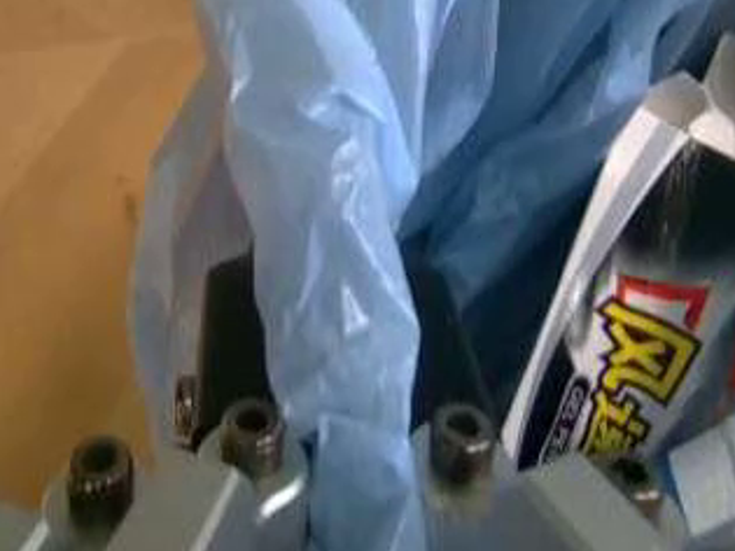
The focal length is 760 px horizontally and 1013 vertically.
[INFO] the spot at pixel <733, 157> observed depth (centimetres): 18.9
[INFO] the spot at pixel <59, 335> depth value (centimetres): 46.7
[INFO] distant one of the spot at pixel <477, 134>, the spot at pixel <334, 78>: spot at pixel <477, 134>
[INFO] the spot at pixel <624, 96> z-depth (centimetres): 19.4
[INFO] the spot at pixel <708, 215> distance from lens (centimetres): 19.2
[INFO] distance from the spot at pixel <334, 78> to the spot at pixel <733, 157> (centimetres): 12.2
